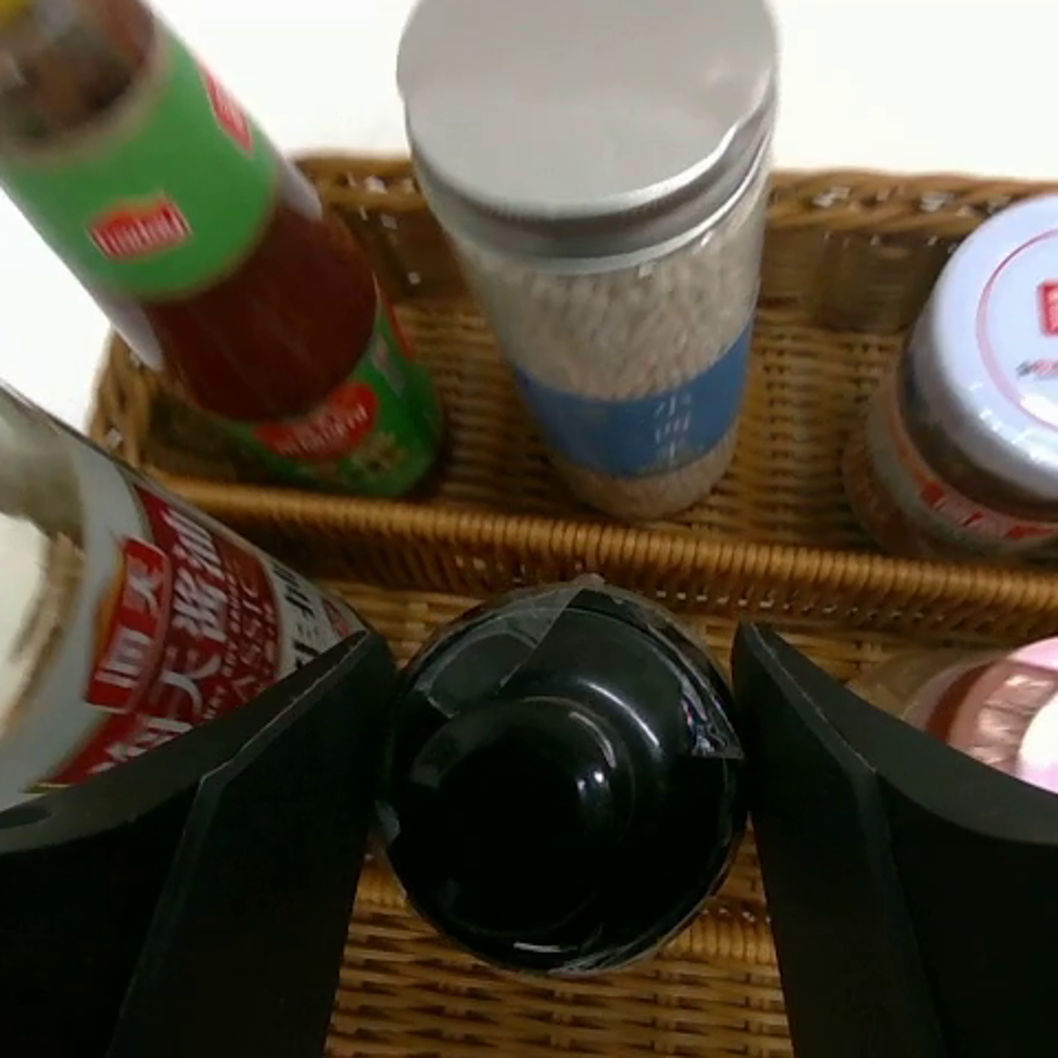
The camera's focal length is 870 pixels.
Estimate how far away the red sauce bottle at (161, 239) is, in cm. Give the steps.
Physical size ≈ 4.1 cm
Opposite edges: (93, 296), (275, 148)
Apparent size = √((275 - 93)² + (296 - 148)²) = 235 px
Distance from the camera = focal length · physical size / apparent size = 870 · 4.1 / 235 = 15.2 cm
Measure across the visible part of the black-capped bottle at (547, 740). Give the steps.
Physical size ≈ 5.0 cm
Opposite edges: (516, 594), (597, 971)
Apparent size = √((597 - 516)² + (971 - 594)²) = 386 px
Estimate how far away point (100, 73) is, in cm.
11.7
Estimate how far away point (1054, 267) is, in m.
0.17
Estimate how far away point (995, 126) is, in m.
0.29
